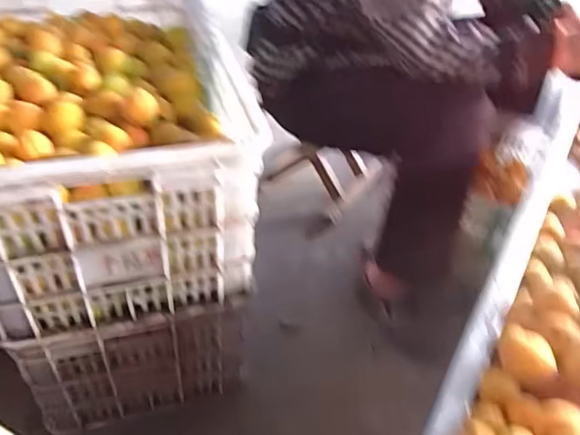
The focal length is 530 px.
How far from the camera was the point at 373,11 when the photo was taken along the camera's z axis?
844 millimetres

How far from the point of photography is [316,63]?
99.6 cm

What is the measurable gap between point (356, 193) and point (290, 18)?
0.525 m

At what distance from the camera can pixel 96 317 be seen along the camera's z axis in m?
0.687

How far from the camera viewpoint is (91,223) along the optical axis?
22.87 inches

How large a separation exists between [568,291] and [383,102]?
20.42 inches

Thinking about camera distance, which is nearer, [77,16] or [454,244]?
[77,16]

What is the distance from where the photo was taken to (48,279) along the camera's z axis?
62.3 centimetres

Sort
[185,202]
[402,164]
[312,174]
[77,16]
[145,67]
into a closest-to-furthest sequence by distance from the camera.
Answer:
[185,202] → [145,67] → [77,16] → [402,164] → [312,174]

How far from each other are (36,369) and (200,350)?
23.1 centimetres

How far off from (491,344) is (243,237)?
0.319m

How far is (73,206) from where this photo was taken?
550mm

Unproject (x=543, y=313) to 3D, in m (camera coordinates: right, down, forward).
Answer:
(0.268, 0.102, 0.548)

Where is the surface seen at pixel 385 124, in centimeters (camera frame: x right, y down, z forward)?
(17.8, -17.3, 99.6)

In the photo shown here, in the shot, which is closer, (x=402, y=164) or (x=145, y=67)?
(x=145, y=67)

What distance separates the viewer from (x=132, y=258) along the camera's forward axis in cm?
64.4

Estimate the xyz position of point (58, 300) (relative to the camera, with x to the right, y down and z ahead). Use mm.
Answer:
(-276, 99, 623)

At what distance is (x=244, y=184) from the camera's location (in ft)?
2.001

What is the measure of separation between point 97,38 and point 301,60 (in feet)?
1.184

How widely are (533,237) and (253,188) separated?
364mm

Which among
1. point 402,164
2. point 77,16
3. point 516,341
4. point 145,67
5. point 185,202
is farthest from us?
point 402,164

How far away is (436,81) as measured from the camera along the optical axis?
35.34 inches
